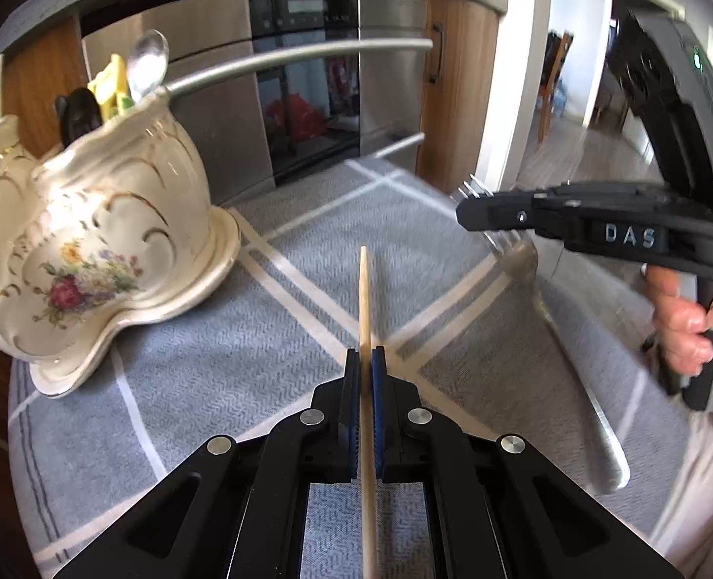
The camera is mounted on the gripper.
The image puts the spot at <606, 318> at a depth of 72.5cm.
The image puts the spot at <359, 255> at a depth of 18.5cm.
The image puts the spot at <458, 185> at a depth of 98.5cm.
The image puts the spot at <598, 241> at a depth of 8.1cm.
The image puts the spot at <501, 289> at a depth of 16.5cm.
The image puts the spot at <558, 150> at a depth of 157.5cm.
